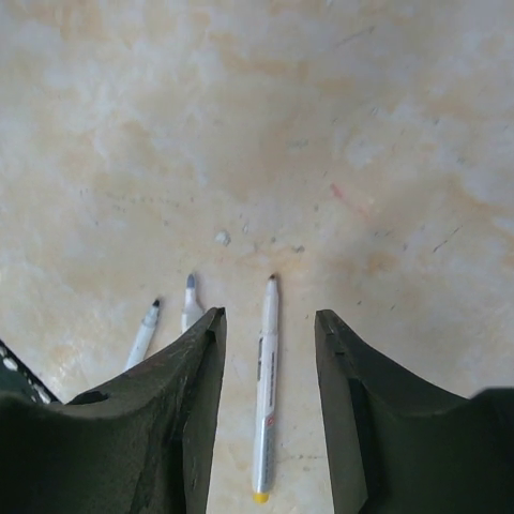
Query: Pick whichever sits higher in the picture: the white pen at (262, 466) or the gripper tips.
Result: The gripper tips
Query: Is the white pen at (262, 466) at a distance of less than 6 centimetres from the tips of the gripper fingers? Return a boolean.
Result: False
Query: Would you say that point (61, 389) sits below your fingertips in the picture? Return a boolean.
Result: True
